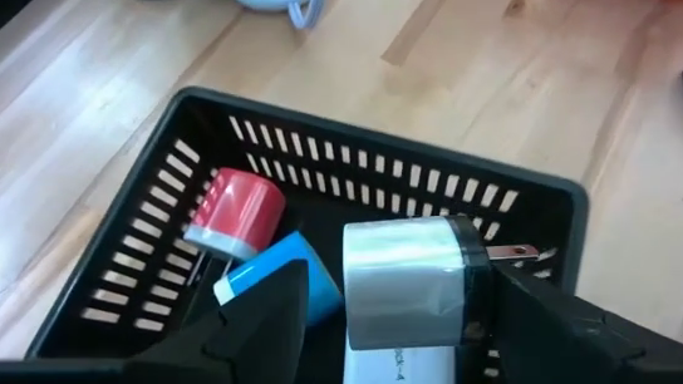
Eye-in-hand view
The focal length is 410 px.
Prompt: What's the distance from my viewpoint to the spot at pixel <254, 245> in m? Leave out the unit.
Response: 0.164

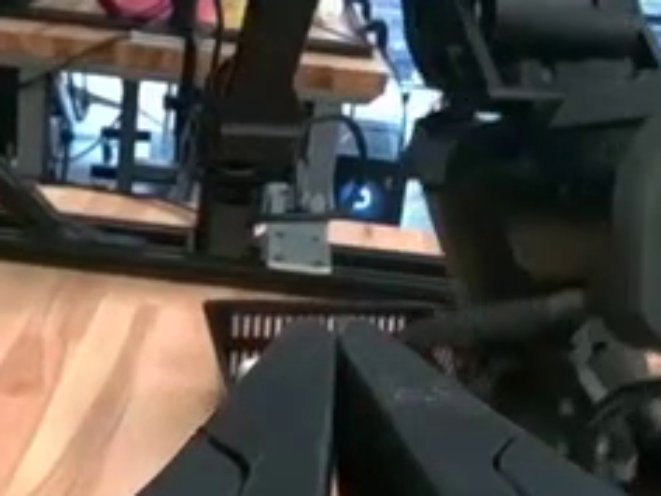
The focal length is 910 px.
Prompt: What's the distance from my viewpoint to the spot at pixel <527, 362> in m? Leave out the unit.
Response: 0.320

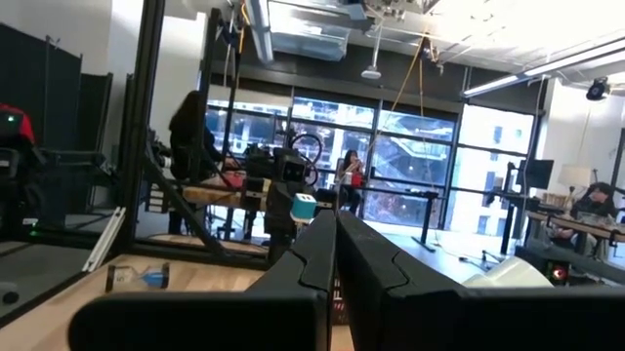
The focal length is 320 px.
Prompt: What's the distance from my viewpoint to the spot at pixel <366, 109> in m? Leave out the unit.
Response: 4.526

